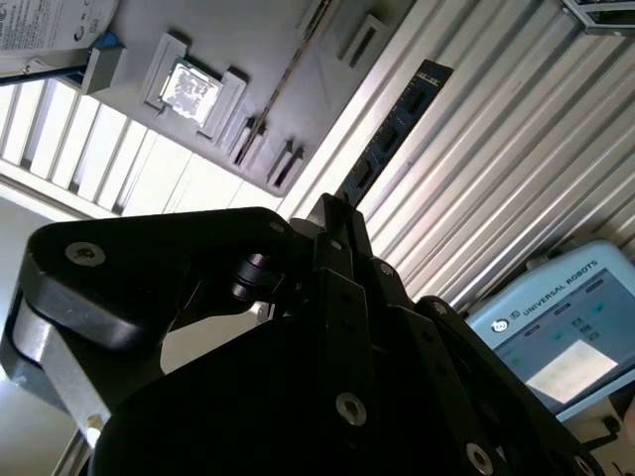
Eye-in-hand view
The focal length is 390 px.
How far apart, point to point, are the surface at column 81, row 342 and the ram at column 392, row 126? Roughly is fine.

5 in

Give the depth of the ram at column 392, row 126 relative to the camera. Roughly is fine.

6 in

What's the depth to the surface at column 503, row 180? Roughly is fine.

14 in

How distant is the surface at column 142, row 89 from the surface at column 457, row 155? Roughly is fine.

10 in

What distance is there between the surface at column 122, row 62 and the surface at column 503, row 180? Roughly is fine.

13 in

What's the distance to the surface at column 457, row 155 from the camera position? Roughly is fine.

13 in

Give the depth of the surface at column 122, row 62 relative to the camera. Roughly is fine.

11 in

